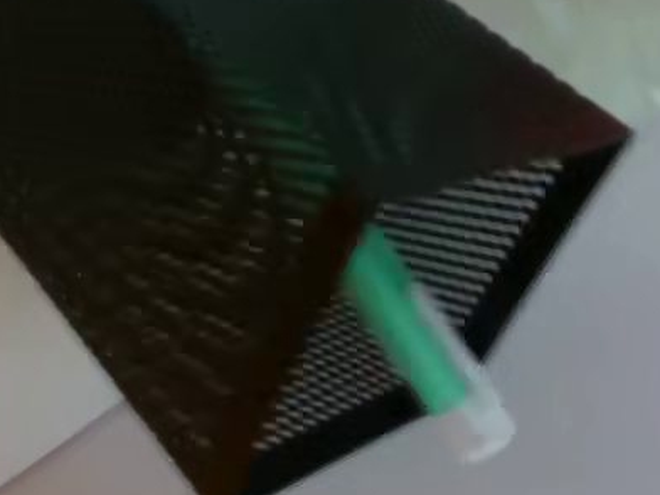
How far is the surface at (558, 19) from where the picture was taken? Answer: 34.4 cm.
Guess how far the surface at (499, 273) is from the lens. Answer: 21.0 cm.
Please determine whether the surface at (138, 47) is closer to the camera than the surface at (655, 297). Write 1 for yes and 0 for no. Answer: 1
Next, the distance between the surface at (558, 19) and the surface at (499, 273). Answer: 16.2 cm.
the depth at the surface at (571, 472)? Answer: 33.9 cm.
